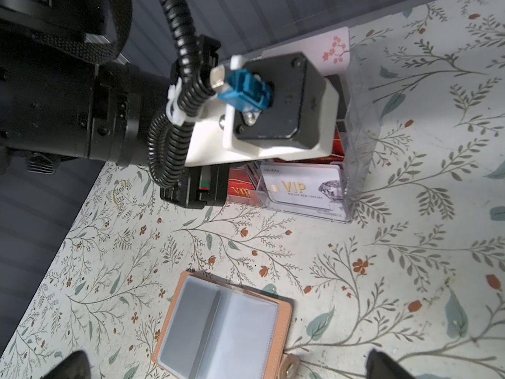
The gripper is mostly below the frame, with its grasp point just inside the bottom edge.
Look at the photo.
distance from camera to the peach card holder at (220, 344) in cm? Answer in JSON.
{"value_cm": 28.2}
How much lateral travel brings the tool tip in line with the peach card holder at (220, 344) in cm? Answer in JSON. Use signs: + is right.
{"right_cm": -0.7}
